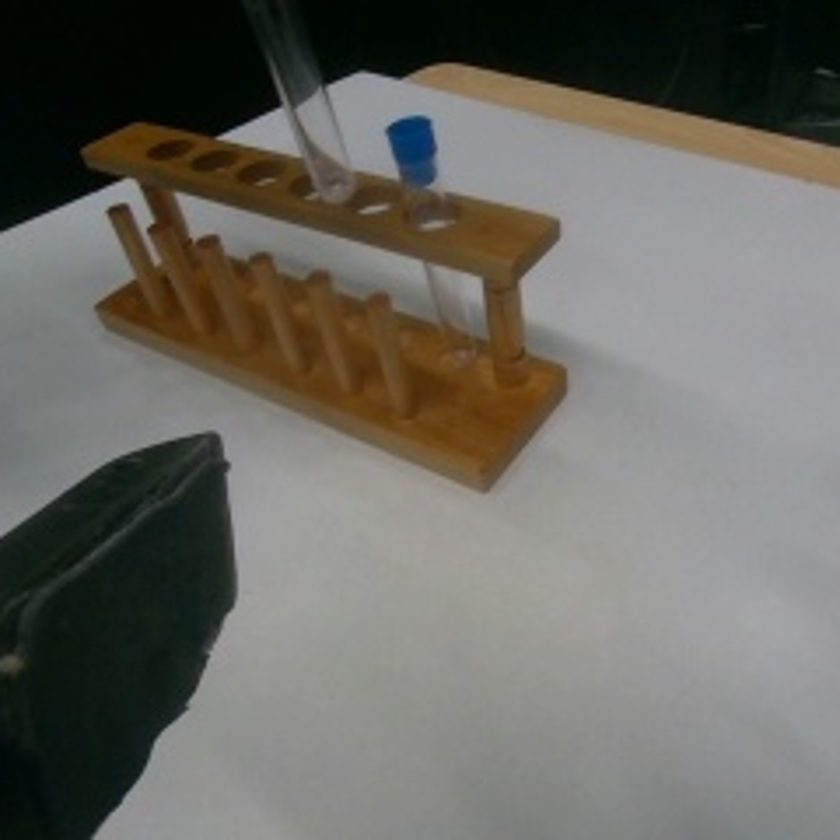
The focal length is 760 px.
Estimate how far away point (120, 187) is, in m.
0.524
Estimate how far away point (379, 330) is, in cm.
27.9
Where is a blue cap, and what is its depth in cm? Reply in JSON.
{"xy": [407, 131], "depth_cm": 26.1}
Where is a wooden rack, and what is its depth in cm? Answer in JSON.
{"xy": [341, 358], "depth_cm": 30.8}
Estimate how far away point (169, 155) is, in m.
0.356
